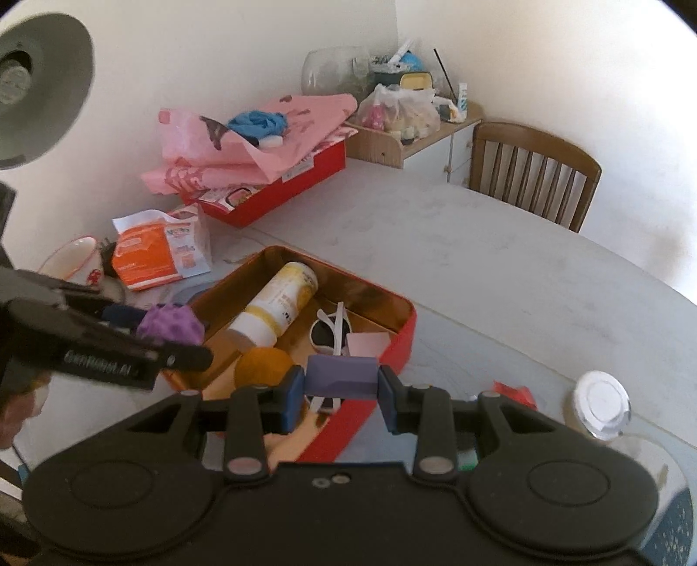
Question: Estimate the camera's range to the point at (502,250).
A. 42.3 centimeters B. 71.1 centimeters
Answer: A. 42.3 centimeters

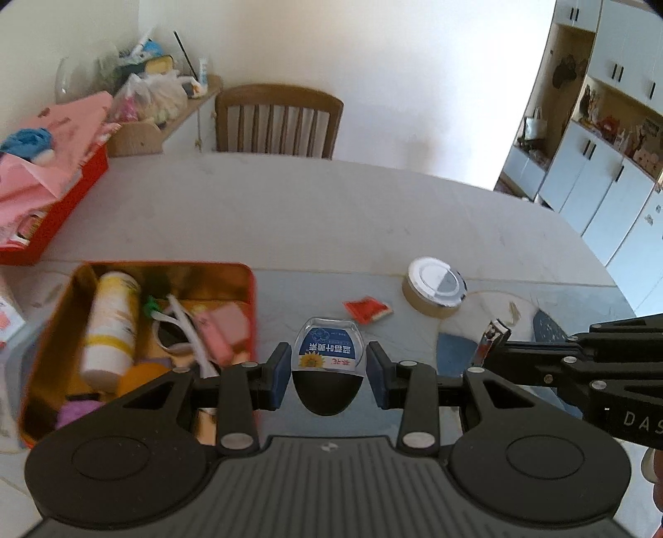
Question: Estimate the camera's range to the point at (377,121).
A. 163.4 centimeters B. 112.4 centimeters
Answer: B. 112.4 centimeters

